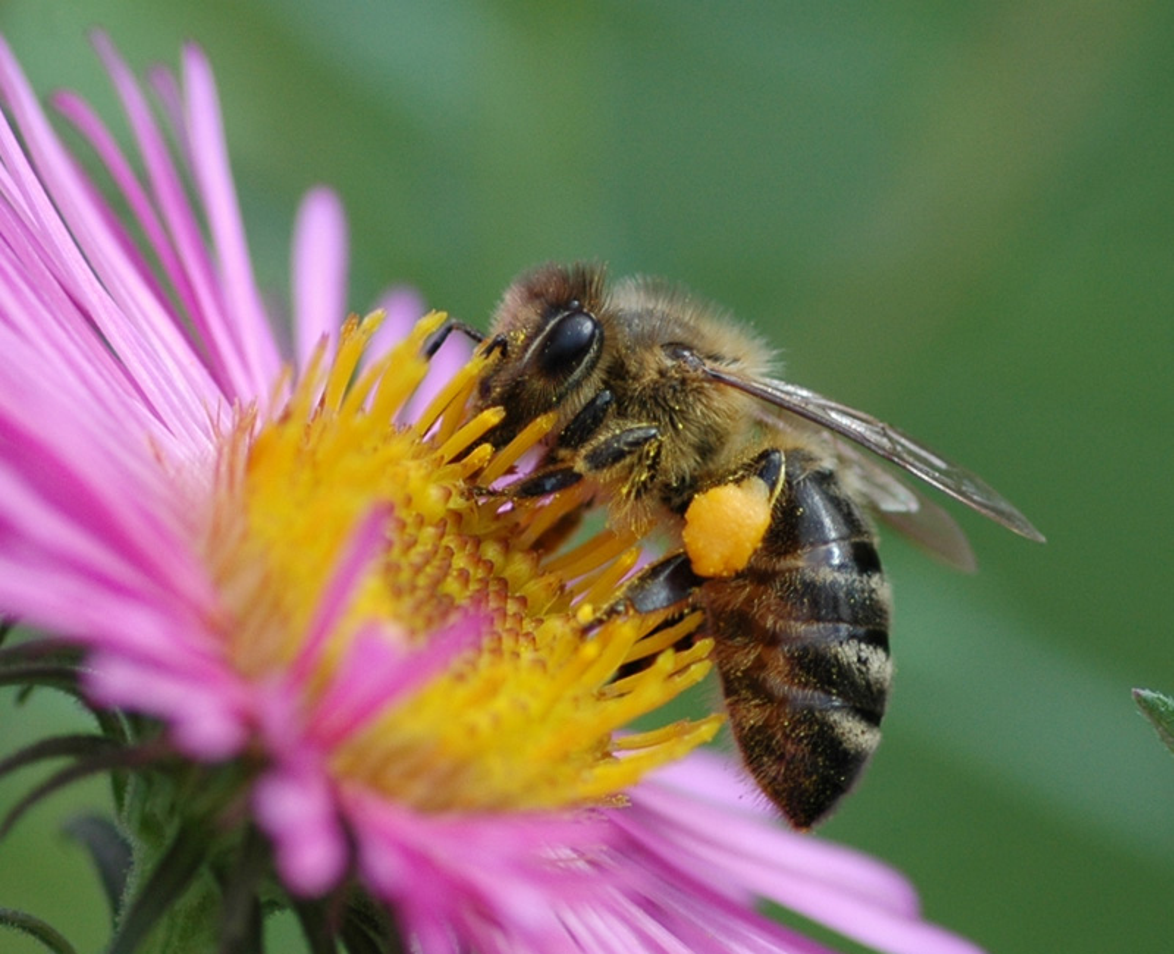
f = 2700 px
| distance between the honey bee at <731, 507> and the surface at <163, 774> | 18 mm. |
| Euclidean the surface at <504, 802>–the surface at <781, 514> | 14 mm. |
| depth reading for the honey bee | 68 mm. |
